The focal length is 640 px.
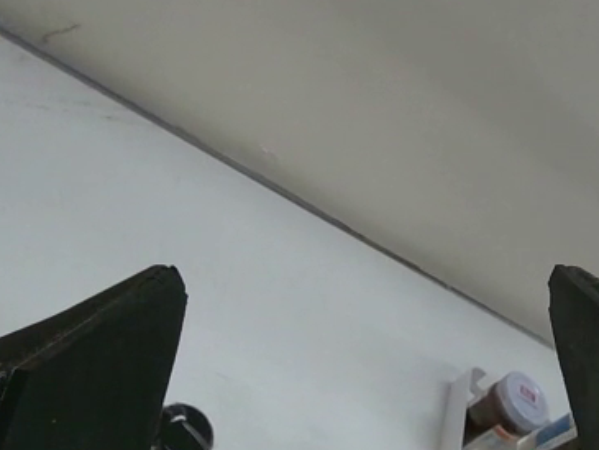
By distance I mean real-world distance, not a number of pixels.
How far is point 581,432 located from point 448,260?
2.515 ft

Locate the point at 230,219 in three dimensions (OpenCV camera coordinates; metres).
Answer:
(-0.073, -0.007, 0.717)

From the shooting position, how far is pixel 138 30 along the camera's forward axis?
2.291 feet

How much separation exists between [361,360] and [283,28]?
36.1cm

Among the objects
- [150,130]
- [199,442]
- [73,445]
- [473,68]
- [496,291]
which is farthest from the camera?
[496,291]

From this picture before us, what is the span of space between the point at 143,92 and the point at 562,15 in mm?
464

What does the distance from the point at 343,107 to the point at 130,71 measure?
0.779ft

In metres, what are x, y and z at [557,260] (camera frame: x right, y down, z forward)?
(0.355, 0.049, 0.850)

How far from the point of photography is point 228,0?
0.665 meters

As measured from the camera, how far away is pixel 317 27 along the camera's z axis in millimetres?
671

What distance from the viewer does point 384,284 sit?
79.7cm

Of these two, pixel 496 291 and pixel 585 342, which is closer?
pixel 585 342

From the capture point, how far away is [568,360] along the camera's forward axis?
126 millimetres

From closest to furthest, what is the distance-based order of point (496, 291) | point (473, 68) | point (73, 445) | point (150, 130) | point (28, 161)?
point (73, 445)
point (28, 161)
point (473, 68)
point (150, 130)
point (496, 291)

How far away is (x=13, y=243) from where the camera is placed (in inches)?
21.93

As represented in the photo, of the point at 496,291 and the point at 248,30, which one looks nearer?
the point at 248,30

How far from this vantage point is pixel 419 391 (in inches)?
27.90

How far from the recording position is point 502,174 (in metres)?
0.766

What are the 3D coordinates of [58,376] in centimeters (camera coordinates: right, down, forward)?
(-3.4, 2.2, 9.8)

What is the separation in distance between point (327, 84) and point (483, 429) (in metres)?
0.406

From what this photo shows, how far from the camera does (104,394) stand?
113 mm

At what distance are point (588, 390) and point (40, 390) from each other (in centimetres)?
9.0
